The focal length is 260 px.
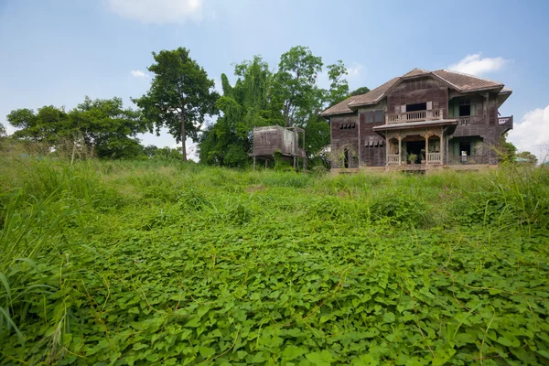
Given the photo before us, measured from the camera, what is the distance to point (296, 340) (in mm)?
1712

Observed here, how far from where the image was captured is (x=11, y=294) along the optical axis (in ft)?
5.86

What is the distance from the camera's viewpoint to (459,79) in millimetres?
17000

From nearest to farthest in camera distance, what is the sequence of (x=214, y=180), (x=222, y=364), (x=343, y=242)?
(x=222, y=364)
(x=343, y=242)
(x=214, y=180)

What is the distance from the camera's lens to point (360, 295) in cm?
204

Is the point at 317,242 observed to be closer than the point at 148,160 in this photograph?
Yes

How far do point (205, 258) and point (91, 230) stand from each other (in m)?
2.08

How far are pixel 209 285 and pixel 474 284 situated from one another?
7.57 feet

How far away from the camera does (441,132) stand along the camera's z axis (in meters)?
14.8

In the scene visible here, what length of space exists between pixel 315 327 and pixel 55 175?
546cm

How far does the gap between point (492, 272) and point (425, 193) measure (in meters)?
3.94

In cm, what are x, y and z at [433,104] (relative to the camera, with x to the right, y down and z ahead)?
(1020, -503, 1642)

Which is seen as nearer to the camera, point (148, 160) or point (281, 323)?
point (281, 323)

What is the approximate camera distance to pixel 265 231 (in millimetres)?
3689

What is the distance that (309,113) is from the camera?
97.8 feet

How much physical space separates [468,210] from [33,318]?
5354 millimetres

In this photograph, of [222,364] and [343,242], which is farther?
[343,242]

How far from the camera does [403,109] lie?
57.0 ft

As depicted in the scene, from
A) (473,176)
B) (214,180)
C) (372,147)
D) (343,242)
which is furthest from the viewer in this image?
(372,147)

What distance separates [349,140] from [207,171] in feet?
40.2

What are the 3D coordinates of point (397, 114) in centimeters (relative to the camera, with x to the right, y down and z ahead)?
(782, -433, 1623)

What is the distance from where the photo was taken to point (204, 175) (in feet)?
36.2

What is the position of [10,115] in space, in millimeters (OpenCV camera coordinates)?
(-24540, -6252, 23750)
